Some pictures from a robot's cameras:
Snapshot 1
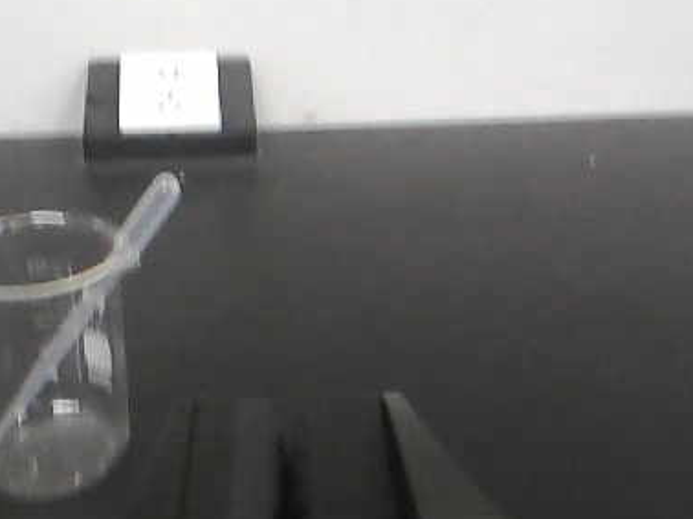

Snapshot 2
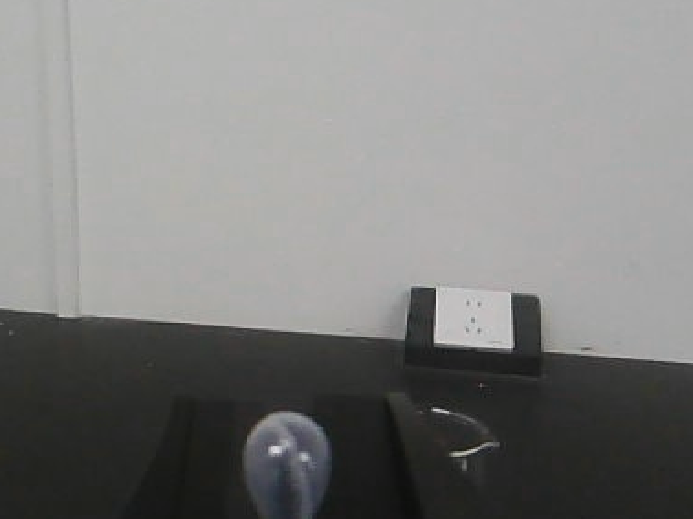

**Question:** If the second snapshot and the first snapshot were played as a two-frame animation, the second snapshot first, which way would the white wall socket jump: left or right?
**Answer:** left

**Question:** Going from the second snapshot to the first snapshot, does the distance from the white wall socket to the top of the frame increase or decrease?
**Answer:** decrease

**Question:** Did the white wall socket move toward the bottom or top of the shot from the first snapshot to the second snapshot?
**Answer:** bottom

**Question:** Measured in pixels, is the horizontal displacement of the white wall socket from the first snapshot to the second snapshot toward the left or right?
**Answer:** right

